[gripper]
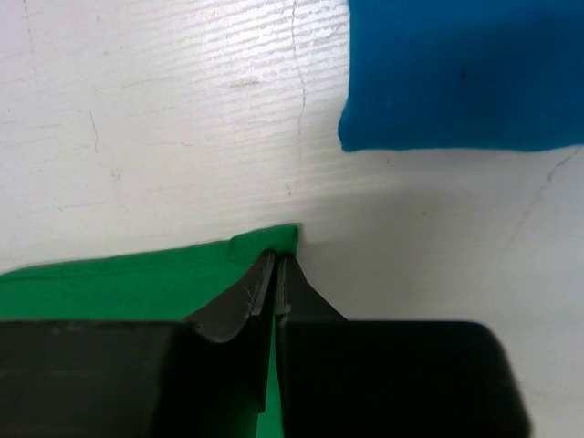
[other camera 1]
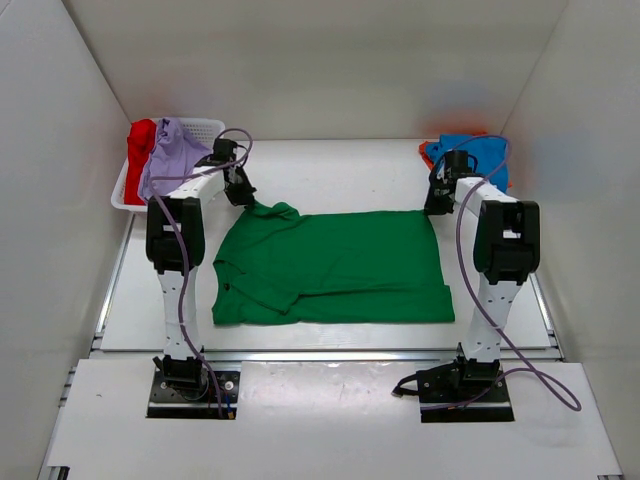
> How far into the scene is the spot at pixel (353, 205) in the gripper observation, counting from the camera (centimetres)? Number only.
13.9
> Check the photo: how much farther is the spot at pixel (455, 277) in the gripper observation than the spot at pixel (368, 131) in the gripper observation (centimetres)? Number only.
5.0
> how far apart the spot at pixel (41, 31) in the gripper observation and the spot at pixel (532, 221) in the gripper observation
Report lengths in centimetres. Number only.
20.0
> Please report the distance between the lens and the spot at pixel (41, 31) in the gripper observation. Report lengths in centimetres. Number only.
13.9
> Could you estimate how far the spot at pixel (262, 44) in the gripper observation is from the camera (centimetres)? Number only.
12.4
